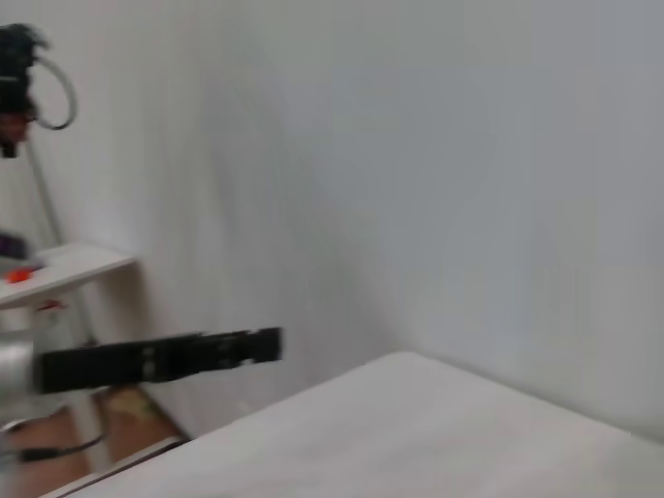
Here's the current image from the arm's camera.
point (x=561, y=68) observed depth: 513 millimetres.
point (x=8, y=308) camera depth: 1629 millimetres.
point (x=154, y=94) to point (x=347, y=273) depth separation: 449 millimetres.
depth reading for point (x=23, y=174): 2504 millimetres.
viewer distance to point (x=624, y=181): 495 millimetres.
